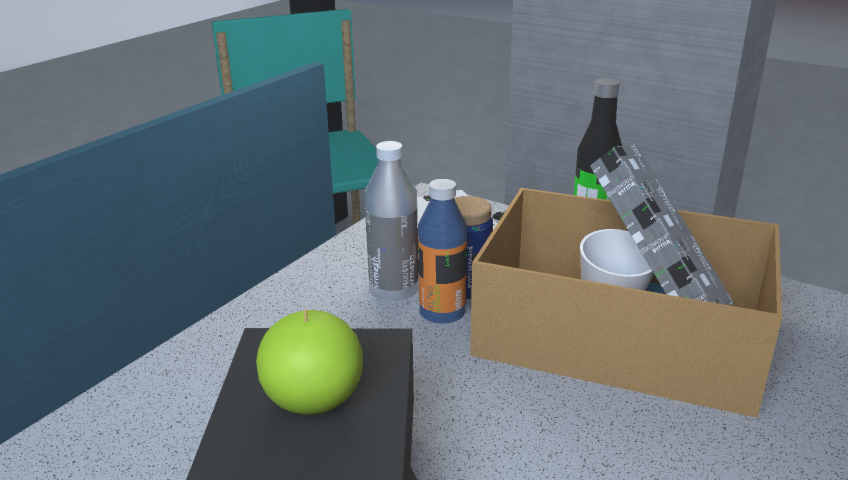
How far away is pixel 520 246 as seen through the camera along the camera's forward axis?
102.0 centimetres

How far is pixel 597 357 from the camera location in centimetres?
82.0

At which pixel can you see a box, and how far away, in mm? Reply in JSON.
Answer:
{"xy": [657, 226], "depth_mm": 813}

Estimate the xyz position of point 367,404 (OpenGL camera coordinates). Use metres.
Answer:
(-0.046, -0.133, -0.637)

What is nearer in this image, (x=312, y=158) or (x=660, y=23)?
(x=312, y=158)

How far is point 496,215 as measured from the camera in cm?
118.0

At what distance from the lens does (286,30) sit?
93.59 inches

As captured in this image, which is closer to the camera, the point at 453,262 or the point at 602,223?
the point at 453,262

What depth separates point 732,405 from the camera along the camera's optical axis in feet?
2.586

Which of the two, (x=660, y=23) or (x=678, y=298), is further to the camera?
(x=660, y=23)

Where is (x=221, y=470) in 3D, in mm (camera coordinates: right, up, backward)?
(-148, -168, -574)

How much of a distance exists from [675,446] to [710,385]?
7.9 centimetres

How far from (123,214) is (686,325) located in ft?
2.408

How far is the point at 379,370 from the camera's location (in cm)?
67.6

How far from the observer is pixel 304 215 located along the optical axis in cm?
138.9

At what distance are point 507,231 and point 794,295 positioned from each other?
37.4 cm

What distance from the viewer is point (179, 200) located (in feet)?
3.738

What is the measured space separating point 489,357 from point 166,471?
13.85 inches
